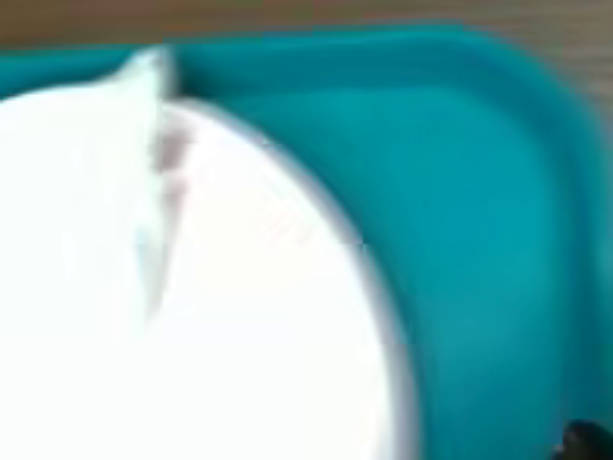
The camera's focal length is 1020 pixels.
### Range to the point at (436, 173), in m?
0.281 m

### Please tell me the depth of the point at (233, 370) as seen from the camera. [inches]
11.0 in

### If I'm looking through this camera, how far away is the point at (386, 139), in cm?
28.6 cm

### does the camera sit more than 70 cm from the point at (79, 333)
no

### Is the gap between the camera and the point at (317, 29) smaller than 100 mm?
no

